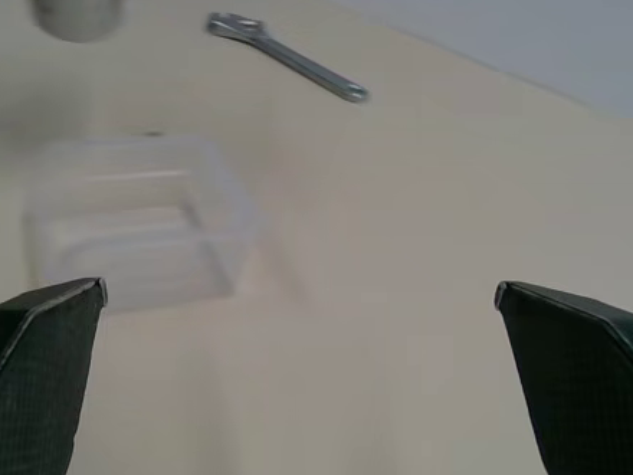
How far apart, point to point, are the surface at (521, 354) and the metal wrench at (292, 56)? Roughly 54.1 cm.
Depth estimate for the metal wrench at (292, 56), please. Roughly 59.5 cm from the viewpoint.
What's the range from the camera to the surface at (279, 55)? Approximately 60.0 cm.
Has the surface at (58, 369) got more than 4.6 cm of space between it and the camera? Yes
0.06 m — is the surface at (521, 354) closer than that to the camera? No
